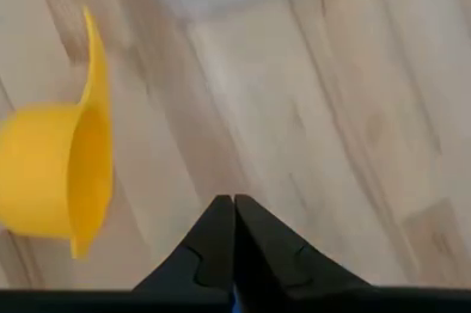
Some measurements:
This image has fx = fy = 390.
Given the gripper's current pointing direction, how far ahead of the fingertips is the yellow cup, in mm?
Approximately 55mm.
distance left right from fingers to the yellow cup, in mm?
Left by 71mm.
